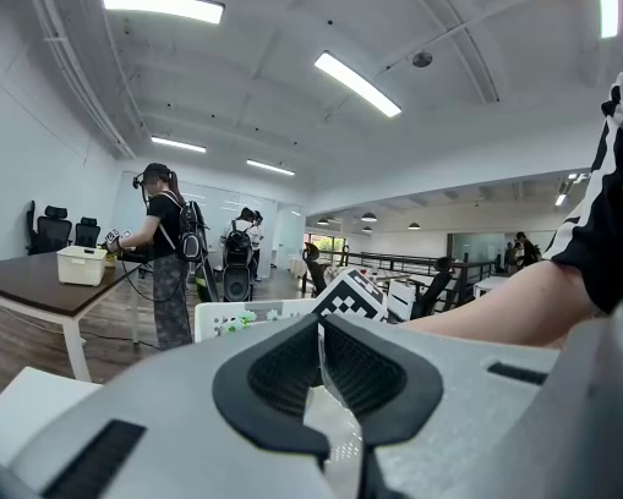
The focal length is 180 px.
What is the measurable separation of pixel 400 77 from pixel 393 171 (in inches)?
68.84

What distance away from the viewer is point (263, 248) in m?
5.432

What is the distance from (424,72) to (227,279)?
3.817 metres

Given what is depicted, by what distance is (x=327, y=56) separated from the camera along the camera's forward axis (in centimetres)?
113.1

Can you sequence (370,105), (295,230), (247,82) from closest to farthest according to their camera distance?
1. (247,82)
2. (370,105)
3. (295,230)

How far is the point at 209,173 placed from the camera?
4.479 metres

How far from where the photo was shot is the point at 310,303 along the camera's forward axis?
0.406 metres

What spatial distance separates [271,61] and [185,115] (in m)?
2.546

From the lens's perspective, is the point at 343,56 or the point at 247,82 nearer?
the point at 343,56

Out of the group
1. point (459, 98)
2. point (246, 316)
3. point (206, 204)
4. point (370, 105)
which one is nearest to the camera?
point (246, 316)

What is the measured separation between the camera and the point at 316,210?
18.067ft

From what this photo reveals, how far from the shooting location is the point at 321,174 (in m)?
5.296

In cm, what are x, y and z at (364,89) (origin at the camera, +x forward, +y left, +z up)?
(147.5, -54.7, 167.6)

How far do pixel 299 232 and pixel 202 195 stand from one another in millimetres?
2992

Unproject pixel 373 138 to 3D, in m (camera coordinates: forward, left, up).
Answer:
(3.568, -1.406, 2.485)

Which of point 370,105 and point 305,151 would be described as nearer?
point 370,105

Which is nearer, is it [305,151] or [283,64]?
[283,64]

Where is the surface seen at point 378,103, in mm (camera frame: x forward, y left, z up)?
(1634, -763, 1656)

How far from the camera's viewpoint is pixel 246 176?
4.948m

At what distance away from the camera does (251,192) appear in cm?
507.7

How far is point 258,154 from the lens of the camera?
479.0cm

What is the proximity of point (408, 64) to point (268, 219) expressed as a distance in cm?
489.9

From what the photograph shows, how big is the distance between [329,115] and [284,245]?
148.27 inches
